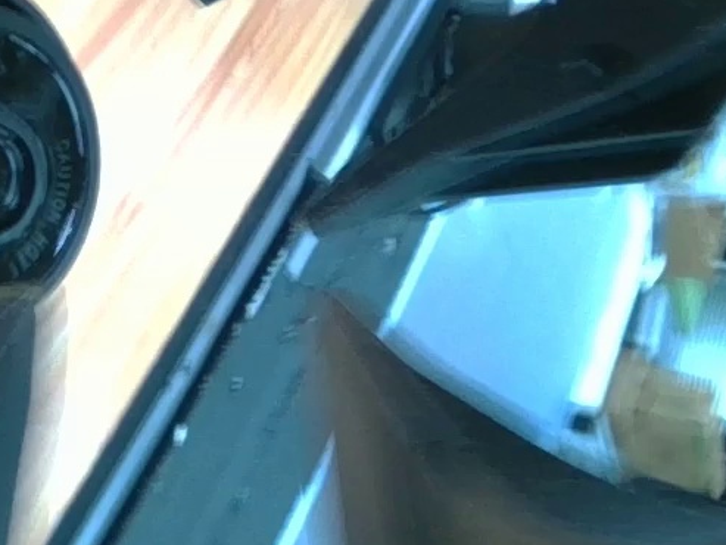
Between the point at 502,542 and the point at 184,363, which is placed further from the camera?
the point at 184,363

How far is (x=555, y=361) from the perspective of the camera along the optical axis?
911mm

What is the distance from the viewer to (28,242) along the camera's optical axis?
20.3 cm

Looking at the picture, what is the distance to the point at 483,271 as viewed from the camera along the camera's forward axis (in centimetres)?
73.0

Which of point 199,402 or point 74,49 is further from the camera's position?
point 199,402

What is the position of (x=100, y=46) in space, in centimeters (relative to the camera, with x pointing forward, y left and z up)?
(35.4, 10.1, 8.7)

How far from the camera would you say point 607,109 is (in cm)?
18.2

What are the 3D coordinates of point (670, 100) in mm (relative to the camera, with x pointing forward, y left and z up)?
(186, -55, 32)

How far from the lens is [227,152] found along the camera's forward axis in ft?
1.44

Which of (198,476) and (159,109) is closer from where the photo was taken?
(159,109)

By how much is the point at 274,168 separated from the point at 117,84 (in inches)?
4.92

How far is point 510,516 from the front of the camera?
0.07 m

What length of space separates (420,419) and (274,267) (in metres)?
0.39

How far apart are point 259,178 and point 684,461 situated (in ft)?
12.23

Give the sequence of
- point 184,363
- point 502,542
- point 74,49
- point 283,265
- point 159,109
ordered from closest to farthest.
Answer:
point 502,542 < point 74,49 < point 159,109 < point 184,363 < point 283,265

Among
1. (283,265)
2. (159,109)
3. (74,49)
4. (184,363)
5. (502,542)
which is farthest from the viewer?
(283,265)

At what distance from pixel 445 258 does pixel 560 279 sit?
25.6cm

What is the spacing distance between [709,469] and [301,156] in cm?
373.5

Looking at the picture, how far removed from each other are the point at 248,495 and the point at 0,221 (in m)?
0.32

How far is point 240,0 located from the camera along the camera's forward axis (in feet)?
1.41

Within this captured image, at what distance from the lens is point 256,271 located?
0.48m

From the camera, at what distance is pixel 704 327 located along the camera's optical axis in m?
4.48

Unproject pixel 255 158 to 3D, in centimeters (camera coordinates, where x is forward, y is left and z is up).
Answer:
(45.9, 5.3, 5.5)
